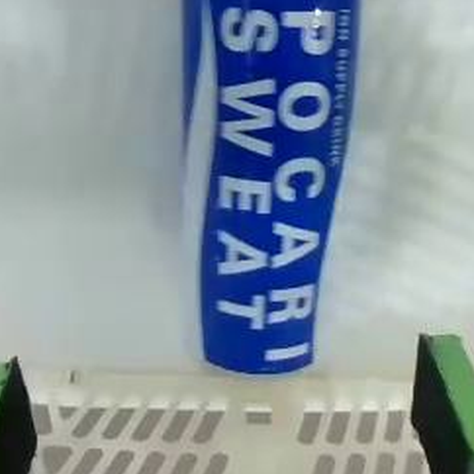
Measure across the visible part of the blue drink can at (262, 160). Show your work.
Real size ≈ 4.7 cm
Endpoints: (187, 160), (343, 160)
Size in the image = 343 - 187 = 156 px
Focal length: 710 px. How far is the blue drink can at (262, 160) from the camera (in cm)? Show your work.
Distance from the camera = focal length · real size / size in the image = 710 · 4.7 / 156 = 21.4 cm
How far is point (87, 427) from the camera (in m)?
0.264
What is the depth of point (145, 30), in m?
0.231
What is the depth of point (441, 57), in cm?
22.9
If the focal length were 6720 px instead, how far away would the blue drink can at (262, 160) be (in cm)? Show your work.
Distance from the camera = focal length · real size / size in the image = 6720 · 4.7 / 156 = 202.5 cm
